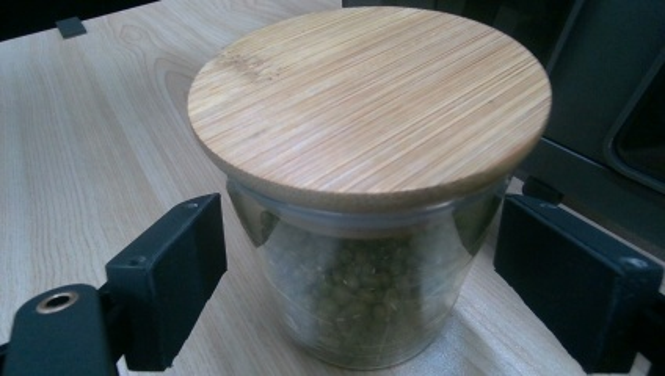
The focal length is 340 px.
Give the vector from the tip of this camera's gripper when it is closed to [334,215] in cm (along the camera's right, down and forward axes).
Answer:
(-0.8, -0.2, -5.6)

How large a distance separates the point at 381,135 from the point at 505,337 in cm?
10.9

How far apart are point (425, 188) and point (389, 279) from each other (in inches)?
1.30

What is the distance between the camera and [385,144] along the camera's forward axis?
0.059m

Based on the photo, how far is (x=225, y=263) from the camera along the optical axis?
0.096 m

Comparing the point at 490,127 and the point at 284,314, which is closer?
the point at 490,127

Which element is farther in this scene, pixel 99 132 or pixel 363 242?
pixel 99 132

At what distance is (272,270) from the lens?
0.090m

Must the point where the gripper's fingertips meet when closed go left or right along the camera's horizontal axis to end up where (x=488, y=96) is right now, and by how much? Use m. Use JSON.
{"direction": "right", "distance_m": 0.022}

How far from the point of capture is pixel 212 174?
192mm

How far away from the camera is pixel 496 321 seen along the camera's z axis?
13.2cm

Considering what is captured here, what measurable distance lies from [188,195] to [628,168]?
0.644ft

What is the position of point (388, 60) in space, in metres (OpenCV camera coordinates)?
(0.013, -0.030, 0.080)

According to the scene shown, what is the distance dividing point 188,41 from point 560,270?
345mm

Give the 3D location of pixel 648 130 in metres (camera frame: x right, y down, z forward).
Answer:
(0.111, -0.020, 0.119)

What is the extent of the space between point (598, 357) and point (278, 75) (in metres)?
0.087

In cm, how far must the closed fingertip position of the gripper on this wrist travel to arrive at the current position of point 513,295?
8.0

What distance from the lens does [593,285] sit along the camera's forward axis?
0.209ft

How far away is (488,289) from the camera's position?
0.141 metres

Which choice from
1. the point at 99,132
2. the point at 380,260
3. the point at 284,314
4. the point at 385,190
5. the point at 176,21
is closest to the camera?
the point at 385,190

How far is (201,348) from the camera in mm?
129

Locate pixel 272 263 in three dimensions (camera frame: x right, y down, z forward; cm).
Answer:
(-1.5, 1.9, 8.6)

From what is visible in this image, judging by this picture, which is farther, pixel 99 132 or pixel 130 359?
pixel 99 132

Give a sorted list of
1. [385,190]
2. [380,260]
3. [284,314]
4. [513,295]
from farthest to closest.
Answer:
[513,295] → [284,314] → [380,260] → [385,190]

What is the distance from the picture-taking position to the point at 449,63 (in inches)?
3.01

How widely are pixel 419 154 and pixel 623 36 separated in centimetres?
11.1

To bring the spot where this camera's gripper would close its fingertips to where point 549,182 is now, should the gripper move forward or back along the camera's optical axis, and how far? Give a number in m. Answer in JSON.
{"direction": "forward", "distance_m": 0.046}
